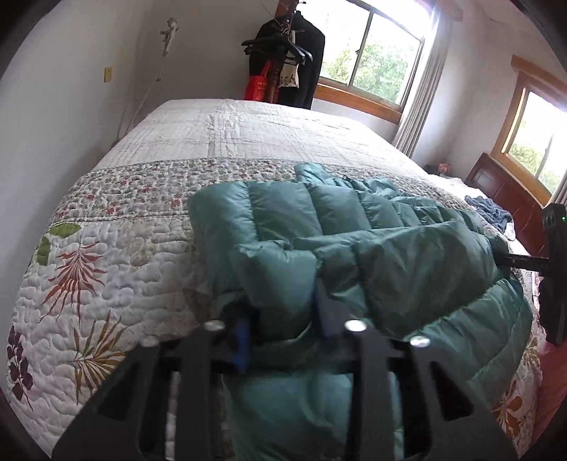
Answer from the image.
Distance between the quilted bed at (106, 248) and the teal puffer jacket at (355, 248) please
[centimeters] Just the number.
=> 24.8
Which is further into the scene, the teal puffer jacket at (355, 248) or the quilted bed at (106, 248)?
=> quilted bed
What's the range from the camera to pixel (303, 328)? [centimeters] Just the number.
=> 10.1
